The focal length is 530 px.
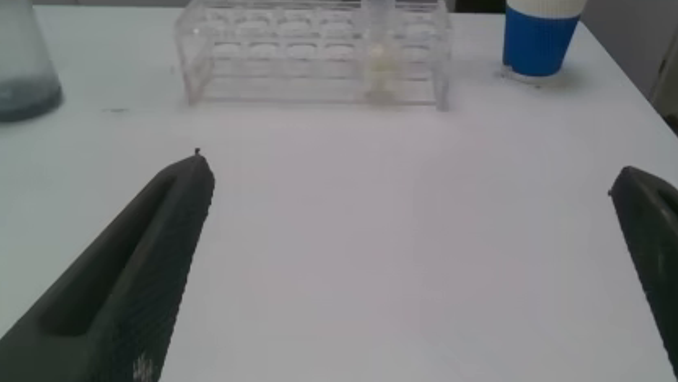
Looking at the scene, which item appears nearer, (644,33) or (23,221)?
(23,221)

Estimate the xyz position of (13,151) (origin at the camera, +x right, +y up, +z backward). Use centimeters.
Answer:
(-26.3, 3.1, -44.1)

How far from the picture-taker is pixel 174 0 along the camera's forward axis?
56.05 inches

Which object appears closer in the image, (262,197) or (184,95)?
(262,197)

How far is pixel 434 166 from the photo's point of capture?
412 mm

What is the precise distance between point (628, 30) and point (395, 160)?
140.6cm

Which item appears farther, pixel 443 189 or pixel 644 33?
pixel 644 33

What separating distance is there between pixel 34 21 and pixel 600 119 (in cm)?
49.7

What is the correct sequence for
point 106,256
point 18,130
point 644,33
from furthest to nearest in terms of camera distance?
point 644,33 > point 18,130 > point 106,256

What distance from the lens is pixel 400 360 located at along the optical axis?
0.917 ft

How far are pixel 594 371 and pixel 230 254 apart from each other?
225mm

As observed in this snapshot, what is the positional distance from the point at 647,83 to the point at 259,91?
148.2 centimetres

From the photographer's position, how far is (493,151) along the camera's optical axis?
0.42 metres

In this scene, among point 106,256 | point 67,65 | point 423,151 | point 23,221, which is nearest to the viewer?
point 106,256

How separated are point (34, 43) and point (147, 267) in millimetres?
456

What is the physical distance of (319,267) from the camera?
0.33 m

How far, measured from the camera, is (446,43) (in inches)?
18.32

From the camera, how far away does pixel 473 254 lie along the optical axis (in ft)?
1.11

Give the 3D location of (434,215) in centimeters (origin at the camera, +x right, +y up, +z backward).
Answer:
(6.8, -1.7, -36.8)

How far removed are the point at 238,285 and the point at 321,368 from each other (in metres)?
0.08

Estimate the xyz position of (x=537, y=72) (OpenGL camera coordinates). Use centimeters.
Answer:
(19.7, 11.7, -51.4)

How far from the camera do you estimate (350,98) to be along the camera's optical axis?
493 millimetres

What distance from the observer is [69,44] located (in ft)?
1.99
